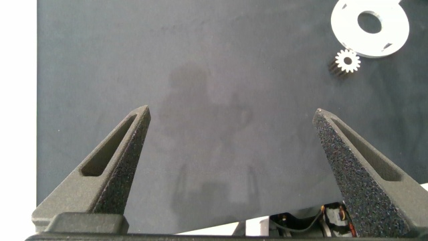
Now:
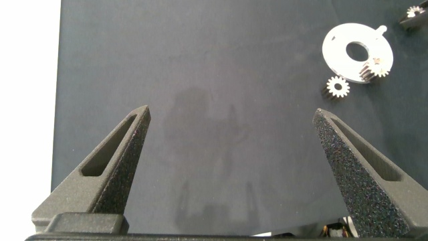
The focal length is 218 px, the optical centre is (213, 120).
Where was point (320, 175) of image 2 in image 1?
[325, 156]
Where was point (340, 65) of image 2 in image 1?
[349, 38]
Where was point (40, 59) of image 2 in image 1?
[16, 29]
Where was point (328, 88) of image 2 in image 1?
[337, 63]
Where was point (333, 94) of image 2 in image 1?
[342, 68]
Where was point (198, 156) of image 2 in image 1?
[195, 136]
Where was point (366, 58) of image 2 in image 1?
[379, 30]
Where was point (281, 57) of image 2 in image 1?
[286, 29]
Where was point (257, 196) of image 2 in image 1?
[258, 178]
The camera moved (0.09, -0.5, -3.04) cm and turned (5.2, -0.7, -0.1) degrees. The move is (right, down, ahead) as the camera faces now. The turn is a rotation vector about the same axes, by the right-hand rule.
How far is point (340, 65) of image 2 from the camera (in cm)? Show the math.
In image 1: (349, 38)
Lens distortion: small
Without the rotation = (349, 38) rotated by (-5.2, 0.7, 0.1) degrees = (349, 60)
Shift in x = 349 − 340 = 9 px, too small to triangulate
Estimated depth ≈ 43.5 cm
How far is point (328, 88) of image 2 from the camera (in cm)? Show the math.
In image 1: (337, 63)
Lens distortion: small
Without the rotation = (337, 63) rotated by (-5.2, 0.7, 0.1) degrees = (338, 84)
Shift in x = 338 − 328 = 10 px
Pixels from centre = 338 − 213 = 125 px
Depth = (focal length × move right − pixels from centre × move ahead) ÷ shift = (218 × 0.09 − 125 × (-3.04)) ÷ 10 = (19.62 − (-380)) ÷ 10 = 399.62 ÷ 10 = 40.0 cm
